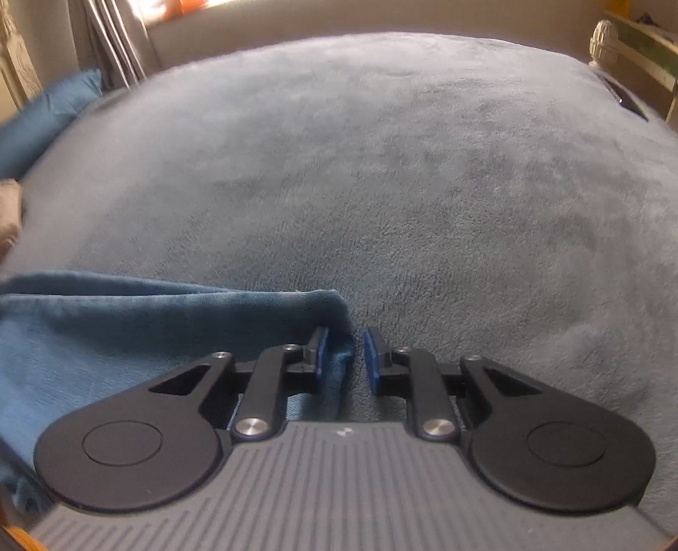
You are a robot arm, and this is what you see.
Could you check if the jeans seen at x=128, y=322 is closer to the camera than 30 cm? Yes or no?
yes

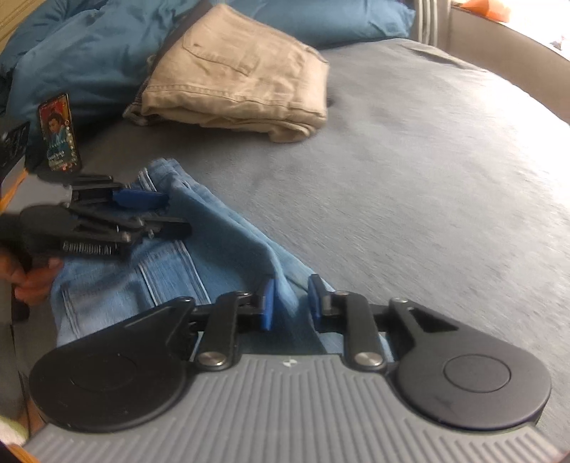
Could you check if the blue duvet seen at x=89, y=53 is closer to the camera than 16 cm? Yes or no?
no

